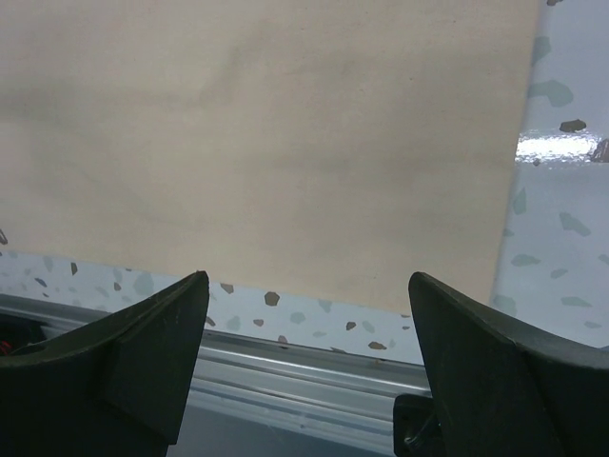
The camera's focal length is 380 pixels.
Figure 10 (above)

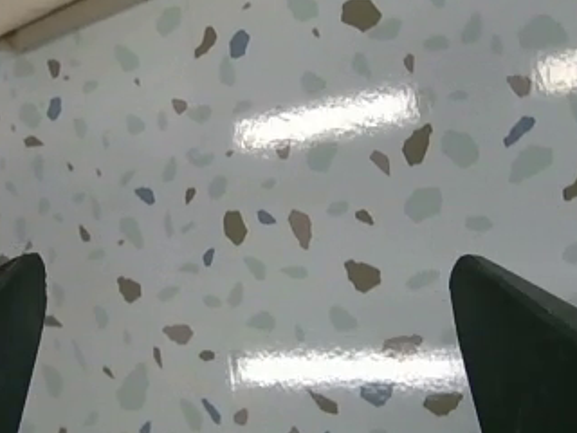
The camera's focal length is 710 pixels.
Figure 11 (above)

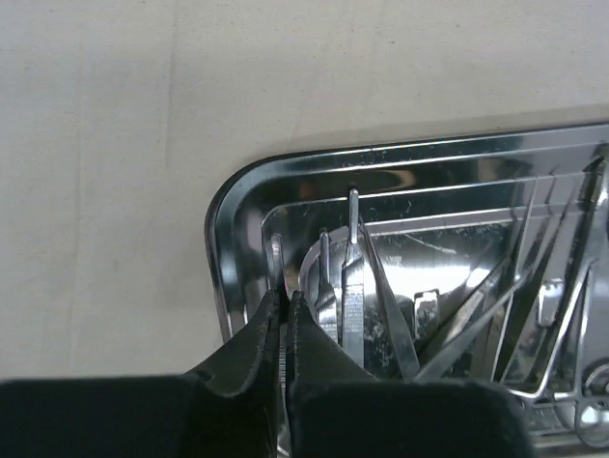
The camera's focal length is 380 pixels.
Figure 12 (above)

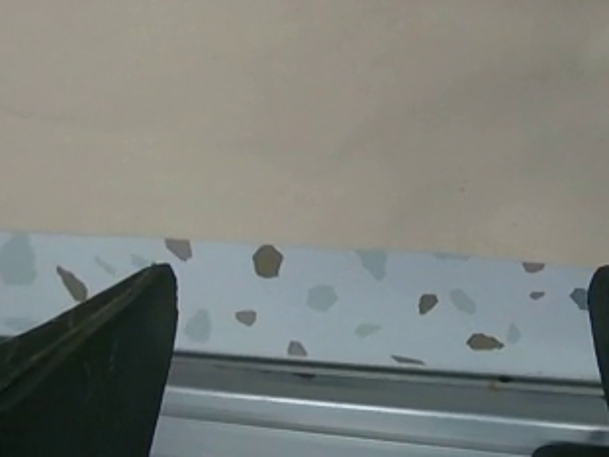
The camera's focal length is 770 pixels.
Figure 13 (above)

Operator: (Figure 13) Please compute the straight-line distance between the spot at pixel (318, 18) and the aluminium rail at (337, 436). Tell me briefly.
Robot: Approximately 178 mm.
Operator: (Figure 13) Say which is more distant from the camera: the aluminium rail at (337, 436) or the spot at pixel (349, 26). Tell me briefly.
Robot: The aluminium rail at (337, 436) is farther.
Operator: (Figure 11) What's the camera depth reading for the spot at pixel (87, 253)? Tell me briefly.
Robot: Roughly 442 mm from the viewpoint.
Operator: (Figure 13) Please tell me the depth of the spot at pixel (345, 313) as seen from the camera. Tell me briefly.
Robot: It's about 297 mm away.
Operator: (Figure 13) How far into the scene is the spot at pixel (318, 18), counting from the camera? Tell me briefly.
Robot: About 241 mm from the camera.
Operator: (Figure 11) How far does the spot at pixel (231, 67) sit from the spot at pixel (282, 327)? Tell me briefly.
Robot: Close to 141 mm.
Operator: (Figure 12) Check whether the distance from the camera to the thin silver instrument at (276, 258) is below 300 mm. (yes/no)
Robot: Yes.
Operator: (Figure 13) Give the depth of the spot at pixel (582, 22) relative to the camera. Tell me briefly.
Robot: Its depth is about 209 mm.
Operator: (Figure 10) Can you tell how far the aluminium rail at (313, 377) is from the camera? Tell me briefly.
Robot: Depth: 317 mm.
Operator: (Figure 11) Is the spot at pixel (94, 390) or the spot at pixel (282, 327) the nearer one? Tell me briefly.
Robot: It's the spot at pixel (282, 327).
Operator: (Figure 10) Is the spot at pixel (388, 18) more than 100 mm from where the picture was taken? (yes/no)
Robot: Yes.
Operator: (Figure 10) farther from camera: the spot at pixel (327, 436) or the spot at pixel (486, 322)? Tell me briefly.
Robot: My answer is the spot at pixel (327, 436).
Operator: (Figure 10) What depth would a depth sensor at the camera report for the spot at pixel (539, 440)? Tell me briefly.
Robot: Its depth is about 68 mm.
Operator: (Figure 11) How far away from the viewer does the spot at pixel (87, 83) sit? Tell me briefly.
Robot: 435 mm, roughly.
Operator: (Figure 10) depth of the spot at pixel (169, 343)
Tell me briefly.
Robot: The depth is 107 mm.
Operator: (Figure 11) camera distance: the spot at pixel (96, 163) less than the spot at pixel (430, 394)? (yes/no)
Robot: No.
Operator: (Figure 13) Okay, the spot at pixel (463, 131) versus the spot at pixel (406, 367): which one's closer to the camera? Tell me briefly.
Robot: The spot at pixel (463, 131) is nearer the lens.
